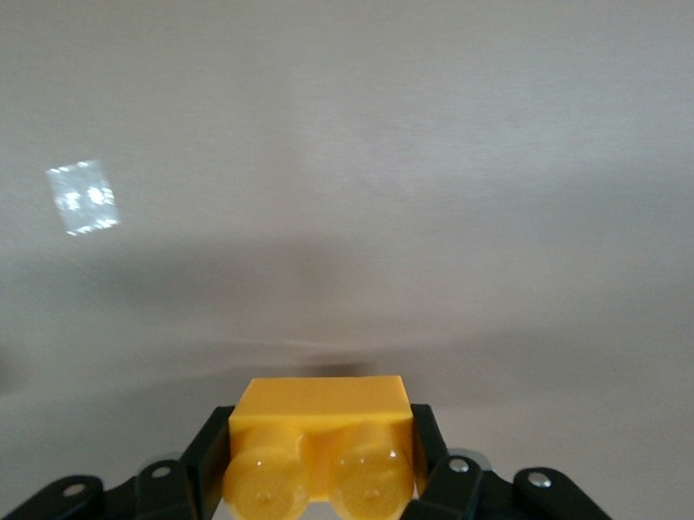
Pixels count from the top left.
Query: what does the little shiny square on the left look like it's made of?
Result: it looks like clear, shiny plastic.
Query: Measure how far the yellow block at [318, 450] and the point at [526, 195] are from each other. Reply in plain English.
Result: Straight-line distance, the yellow block at [318, 450] to the point at [526, 195]: 14.7 cm.
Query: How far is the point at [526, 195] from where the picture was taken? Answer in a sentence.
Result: The camera sees the point at [526, 195] at a depth of 20.0 cm.
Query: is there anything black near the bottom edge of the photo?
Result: yes, there are black gripper parts along the bottom edge.
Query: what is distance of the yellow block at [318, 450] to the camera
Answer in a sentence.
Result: The camera's distance to the yellow block at [318, 450] comes out to 13.7 cm.
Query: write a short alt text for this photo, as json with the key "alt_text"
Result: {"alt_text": "a yellow toy block between black gripper fingers, above a plain grey surface with a small clear plastic piece on it"}
